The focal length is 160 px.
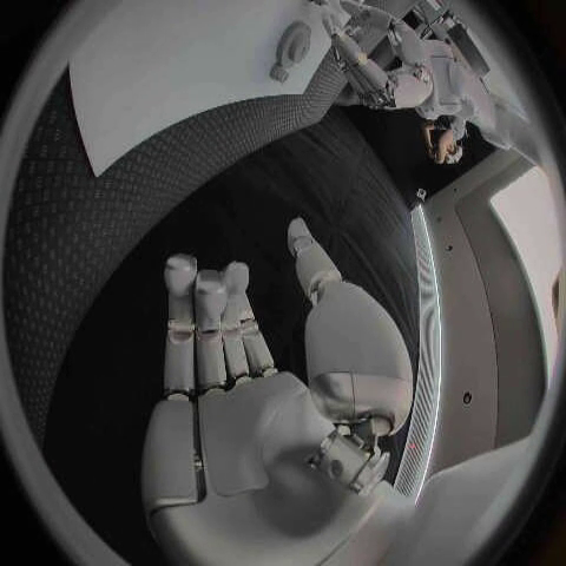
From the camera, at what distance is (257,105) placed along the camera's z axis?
0.609 ft

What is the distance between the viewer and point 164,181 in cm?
14.4

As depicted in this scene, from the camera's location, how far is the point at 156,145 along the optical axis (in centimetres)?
10.2

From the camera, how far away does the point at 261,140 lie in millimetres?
290

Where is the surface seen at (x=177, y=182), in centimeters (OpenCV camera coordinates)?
(-13.3, -10.5, 16.7)

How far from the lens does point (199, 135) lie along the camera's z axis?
0.469ft

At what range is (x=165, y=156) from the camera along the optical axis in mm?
121

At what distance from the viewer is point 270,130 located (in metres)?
0.288

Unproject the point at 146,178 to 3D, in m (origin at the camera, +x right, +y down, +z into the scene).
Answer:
(-0.137, -0.086, 0.117)

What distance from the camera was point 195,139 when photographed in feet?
0.466

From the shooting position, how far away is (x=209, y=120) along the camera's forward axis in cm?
13.8
